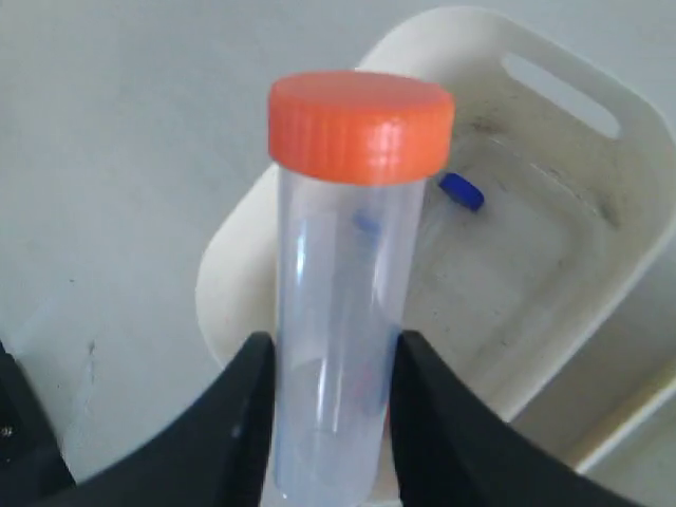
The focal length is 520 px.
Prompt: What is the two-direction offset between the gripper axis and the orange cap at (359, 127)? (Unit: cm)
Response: right 0.4, then up 5.9

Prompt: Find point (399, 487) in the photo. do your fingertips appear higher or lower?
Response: higher

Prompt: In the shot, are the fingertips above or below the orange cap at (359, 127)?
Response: below

